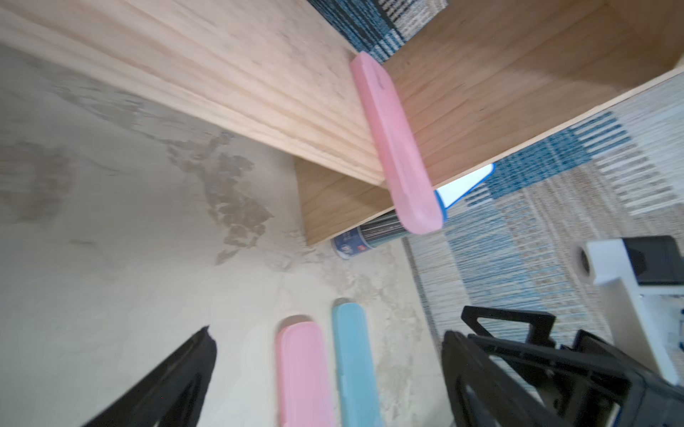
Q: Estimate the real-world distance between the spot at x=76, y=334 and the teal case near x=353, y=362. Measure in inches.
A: about 13.5 in
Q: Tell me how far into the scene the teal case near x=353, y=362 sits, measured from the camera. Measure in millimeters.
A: about 390 mm
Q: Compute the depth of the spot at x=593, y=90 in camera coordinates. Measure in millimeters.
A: about 200 mm
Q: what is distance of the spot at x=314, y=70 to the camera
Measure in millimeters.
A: about 211 mm
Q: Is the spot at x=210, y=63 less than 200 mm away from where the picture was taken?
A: yes
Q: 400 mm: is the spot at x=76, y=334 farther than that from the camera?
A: no
